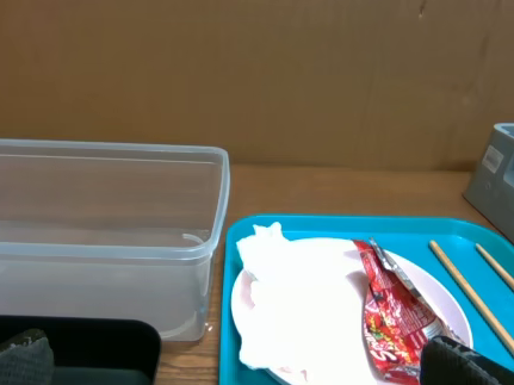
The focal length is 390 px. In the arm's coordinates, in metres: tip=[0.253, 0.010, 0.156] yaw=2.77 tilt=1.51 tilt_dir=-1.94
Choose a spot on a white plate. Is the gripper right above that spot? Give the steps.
White plate: pixel (334, 321)
Where the gripper would land: below the image
Offset right in the image ≈ 0.086 m
Offset up in the image ≈ 0.169 m
Image right, in the arm's axes = (cos(yaw), sin(yaw)) = (cos(2.77), sin(2.77)) = (-0.932, 0.363)
Image up, in the arm's axes = (-sin(yaw), cos(yaw)) = (-0.363, -0.932)
Move = offset right * image right + offset up * image up = 0.086 * (-0.932, 0.363) + 0.169 * (-0.363, -0.932) = (-0.141, -0.126) m
New position = tip + move = (0.253, 0.010) + (-0.141, -0.126) = (0.112, -0.116) m
Distance to move = sqrt((-0.141)^2 + (-0.126)^2) = 0.189 m
Lined up (within 0.02 m)? 0.189 >= 0.02, so no
